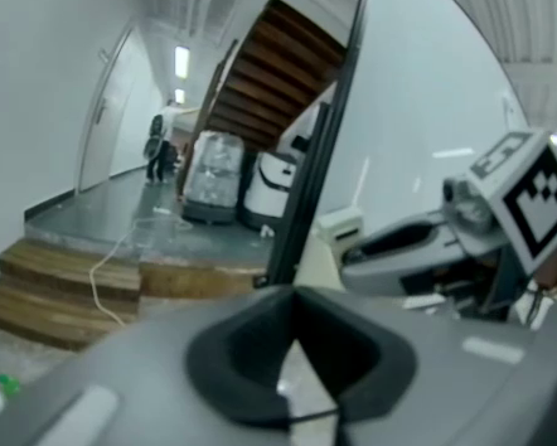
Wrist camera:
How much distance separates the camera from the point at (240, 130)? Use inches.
108.7 inches
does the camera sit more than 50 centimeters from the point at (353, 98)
no
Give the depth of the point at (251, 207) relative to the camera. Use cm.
244.8 centimeters
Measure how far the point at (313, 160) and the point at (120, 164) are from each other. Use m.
3.888 meters
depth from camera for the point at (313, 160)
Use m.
0.224 meters
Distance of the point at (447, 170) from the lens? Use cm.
29.6 centimeters
